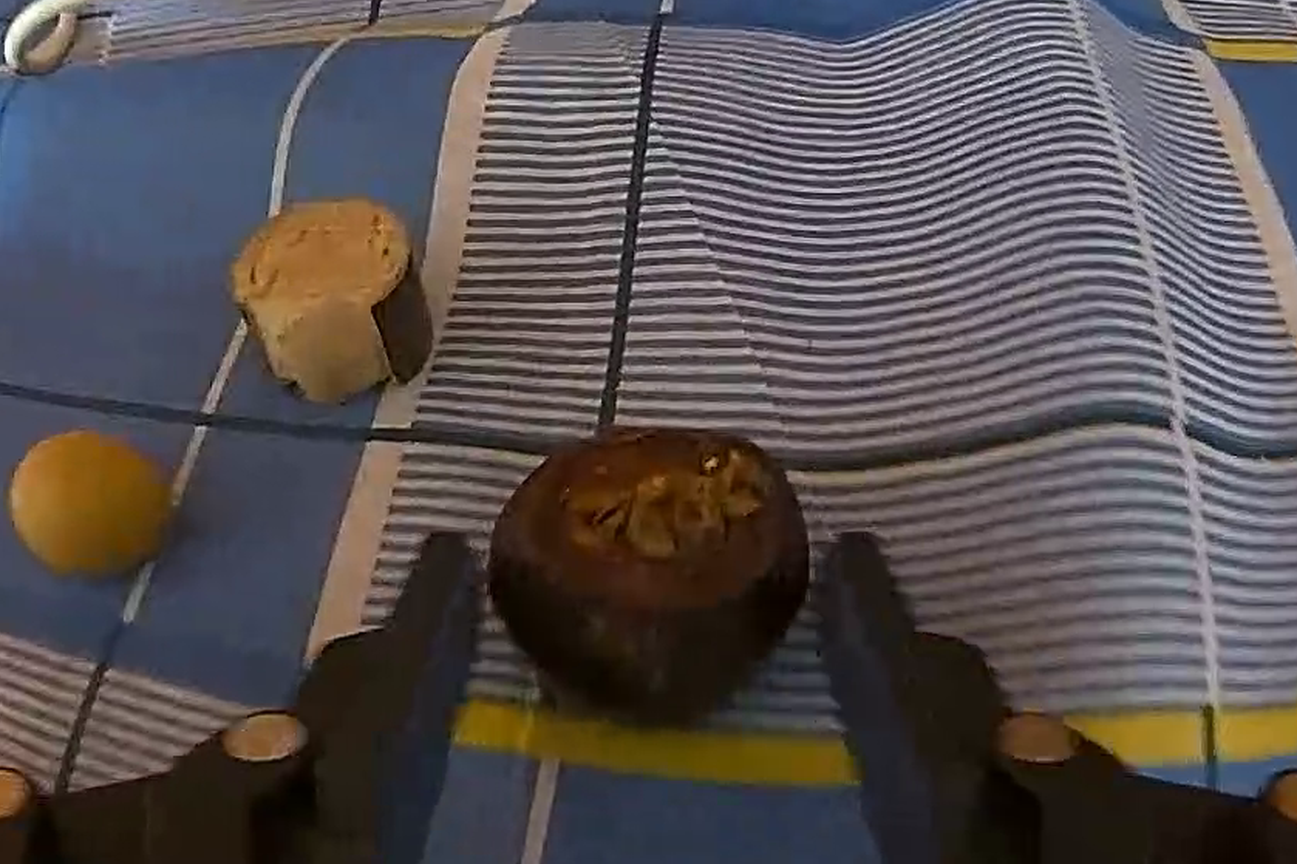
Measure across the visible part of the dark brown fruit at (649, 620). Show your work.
Real size ≈ 4.0 cm
Opposite edges: (649, 430), (649, 725)
Size in the image = 725 - 430 = 295 px
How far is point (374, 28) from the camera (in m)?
0.230
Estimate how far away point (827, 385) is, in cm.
15.2
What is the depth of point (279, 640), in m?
0.137
